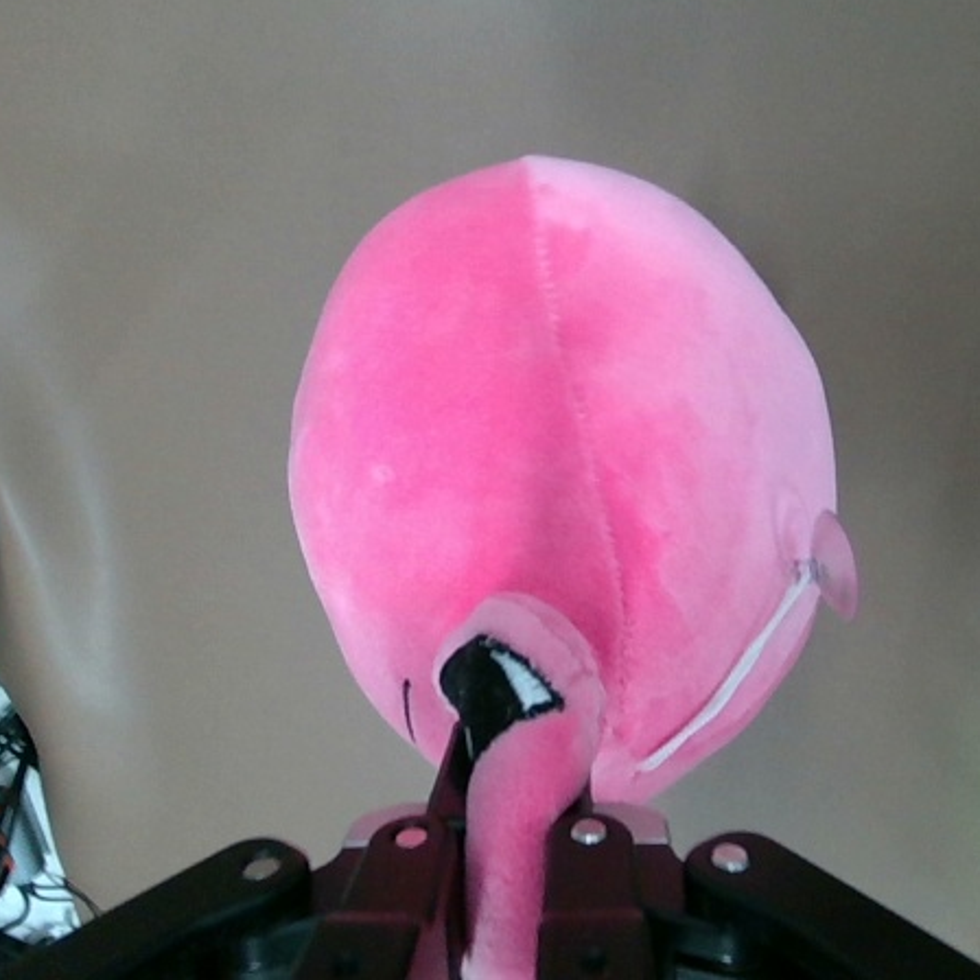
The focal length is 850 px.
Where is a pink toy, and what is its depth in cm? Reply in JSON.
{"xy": [563, 456], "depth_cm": 17.2}
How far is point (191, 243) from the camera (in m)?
0.56
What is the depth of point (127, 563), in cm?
67.0
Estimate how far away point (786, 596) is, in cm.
19.3
